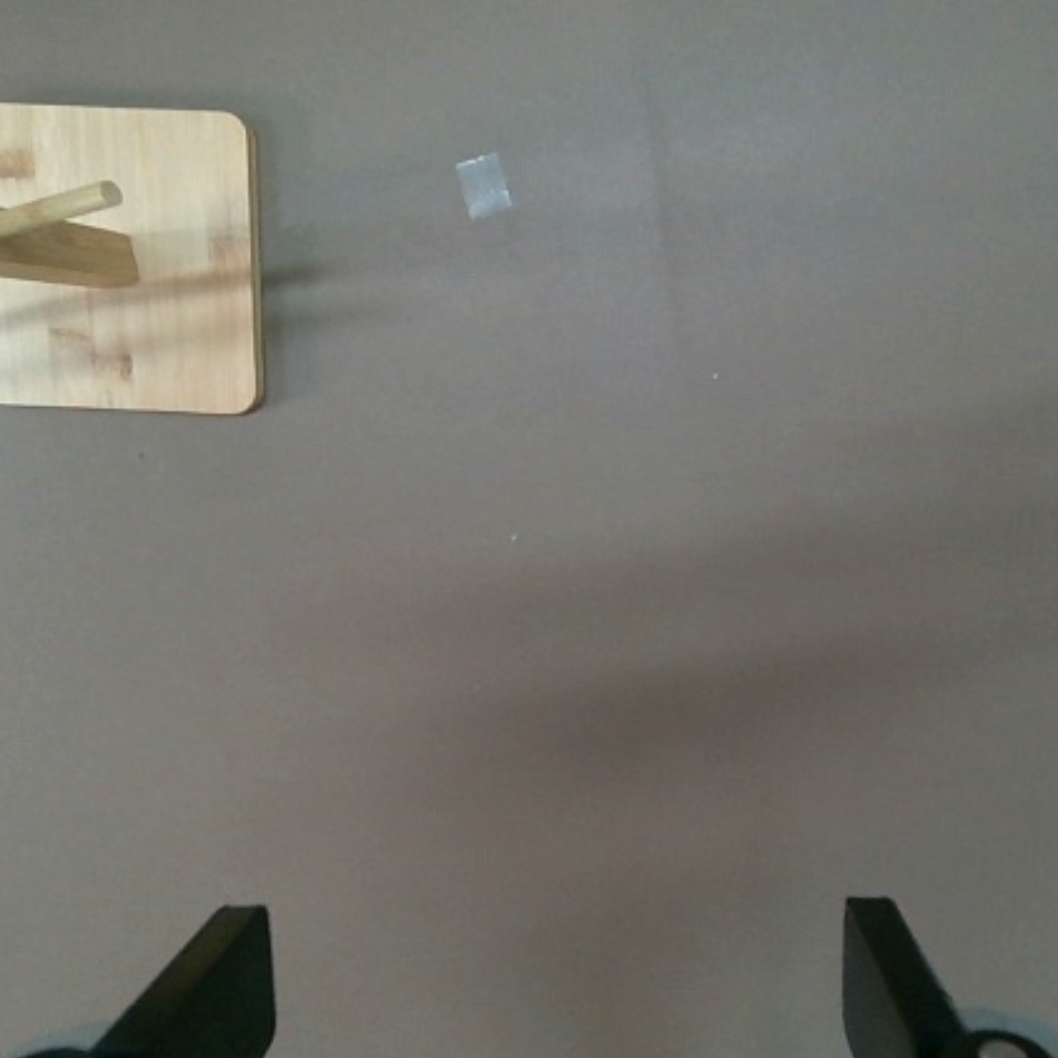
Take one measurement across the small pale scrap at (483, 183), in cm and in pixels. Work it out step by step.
Physical size ≈ 3.1 cm
Opposite edges: (475, 158), (494, 215)
Size in pixels = √((494 − 475)² + (215 − 158)²) = 60 px
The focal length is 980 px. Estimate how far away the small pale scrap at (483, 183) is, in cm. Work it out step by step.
Depth = focal length × physical size / size in pixels = 980 × 3.1 / 60 = 50.6 cm
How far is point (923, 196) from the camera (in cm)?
51.6
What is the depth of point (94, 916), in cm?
61.9
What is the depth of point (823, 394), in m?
0.538
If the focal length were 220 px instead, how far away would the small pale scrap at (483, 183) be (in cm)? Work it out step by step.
Depth = focal length × physical size / size in pixels = 220 × 3.1 / 60 = 11.4 cm
